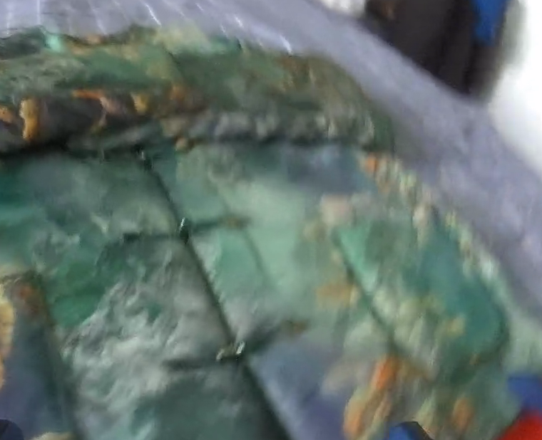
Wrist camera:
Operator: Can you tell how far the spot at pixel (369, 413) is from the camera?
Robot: 23.3 centimeters
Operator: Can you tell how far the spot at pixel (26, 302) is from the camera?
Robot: 21.9 centimeters
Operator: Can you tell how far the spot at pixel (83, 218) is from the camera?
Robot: 27.8 centimeters
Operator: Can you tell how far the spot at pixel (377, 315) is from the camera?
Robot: 29.1 centimeters
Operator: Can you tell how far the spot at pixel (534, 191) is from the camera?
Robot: 57.3 centimeters
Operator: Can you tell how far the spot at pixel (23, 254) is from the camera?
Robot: 24.3 centimeters
